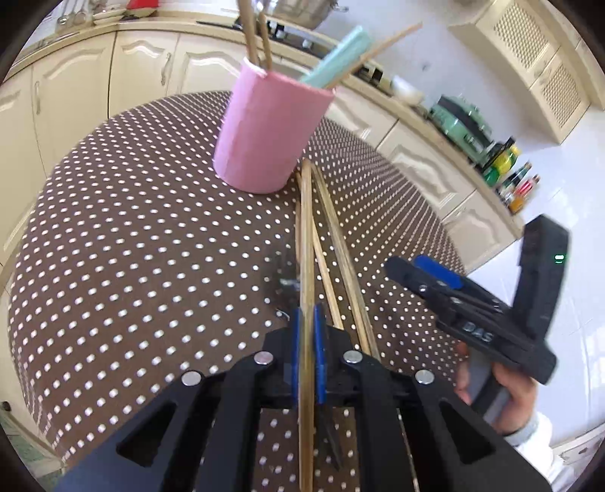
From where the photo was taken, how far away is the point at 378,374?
2.71 inches

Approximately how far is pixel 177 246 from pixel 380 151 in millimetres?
720

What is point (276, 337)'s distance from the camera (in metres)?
0.093

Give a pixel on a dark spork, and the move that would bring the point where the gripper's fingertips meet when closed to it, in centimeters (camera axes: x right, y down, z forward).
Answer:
[284,280], offset (-1.5, -1.4, 4.0)

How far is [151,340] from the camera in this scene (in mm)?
107

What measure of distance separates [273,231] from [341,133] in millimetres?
297

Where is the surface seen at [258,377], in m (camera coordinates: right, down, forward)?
(-0.016, 0.042, 0.070)

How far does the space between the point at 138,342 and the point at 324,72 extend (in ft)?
0.788

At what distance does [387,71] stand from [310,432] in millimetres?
1325

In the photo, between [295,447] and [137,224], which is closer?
[295,447]

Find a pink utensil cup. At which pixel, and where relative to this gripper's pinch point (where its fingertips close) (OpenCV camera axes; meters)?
(270, 129), offset (-0.025, -0.127, 0.024)

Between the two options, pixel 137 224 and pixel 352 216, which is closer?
pixel 137 224

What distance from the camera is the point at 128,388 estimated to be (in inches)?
3.31

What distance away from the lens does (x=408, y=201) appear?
35.2 centimetres

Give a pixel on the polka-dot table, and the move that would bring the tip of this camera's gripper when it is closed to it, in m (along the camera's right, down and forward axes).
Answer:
[132, 246], offset (-0.119, -0.039, -0.002)

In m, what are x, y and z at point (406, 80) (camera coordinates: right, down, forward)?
(0.516, -0.876, 0.857)

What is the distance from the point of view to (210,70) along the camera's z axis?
0.553 metres

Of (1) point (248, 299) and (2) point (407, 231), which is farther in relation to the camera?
(2) point (407, 231)

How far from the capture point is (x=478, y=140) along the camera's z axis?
619 millimetres

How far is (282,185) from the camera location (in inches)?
8.69
